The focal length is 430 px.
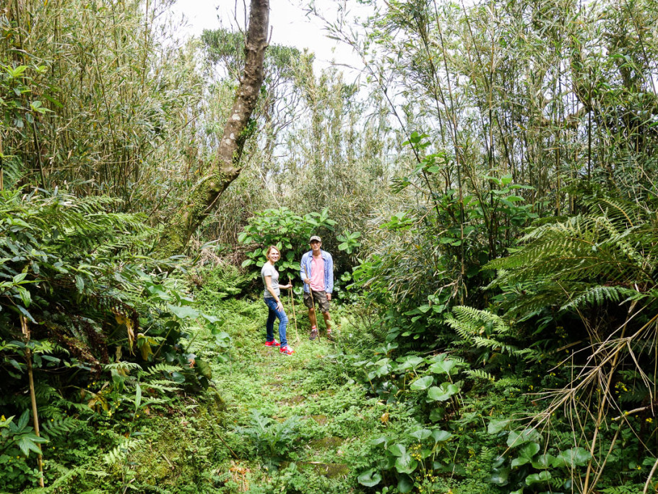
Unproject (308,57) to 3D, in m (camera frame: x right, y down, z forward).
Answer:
(-0.48, -4.55, 10.27)

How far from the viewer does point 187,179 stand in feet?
19.1

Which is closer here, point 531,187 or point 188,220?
point 531,187

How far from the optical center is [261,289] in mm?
9916

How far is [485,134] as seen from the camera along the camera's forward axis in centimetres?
405

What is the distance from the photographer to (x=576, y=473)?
204cm

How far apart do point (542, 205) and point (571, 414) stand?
7.30ft

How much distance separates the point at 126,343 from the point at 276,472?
1376mm

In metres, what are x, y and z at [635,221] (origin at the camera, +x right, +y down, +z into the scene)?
(2.02, -0.17, 2.75)

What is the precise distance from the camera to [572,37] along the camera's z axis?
3.25 m

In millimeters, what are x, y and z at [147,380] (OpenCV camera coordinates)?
(-1301, 955, 3107)

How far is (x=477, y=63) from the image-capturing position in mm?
3824

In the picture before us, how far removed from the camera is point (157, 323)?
3.38 meters

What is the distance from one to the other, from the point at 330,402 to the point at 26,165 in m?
3.37

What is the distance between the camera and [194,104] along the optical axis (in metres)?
7.56

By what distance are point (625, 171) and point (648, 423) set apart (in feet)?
5.97

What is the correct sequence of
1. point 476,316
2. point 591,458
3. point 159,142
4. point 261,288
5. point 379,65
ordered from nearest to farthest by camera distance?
point 591,458 < point 476,316 < point 379,65 < point 159,142 < point 261,288

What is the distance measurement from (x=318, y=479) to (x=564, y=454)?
1.45m

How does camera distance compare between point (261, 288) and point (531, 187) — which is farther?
point (261, 288)

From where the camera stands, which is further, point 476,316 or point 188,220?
point 188,220

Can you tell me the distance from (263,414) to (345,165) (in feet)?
24.7

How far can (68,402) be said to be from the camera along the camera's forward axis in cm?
253

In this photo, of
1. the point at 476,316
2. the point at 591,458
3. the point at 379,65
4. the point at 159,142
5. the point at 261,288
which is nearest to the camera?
the point at 591,458
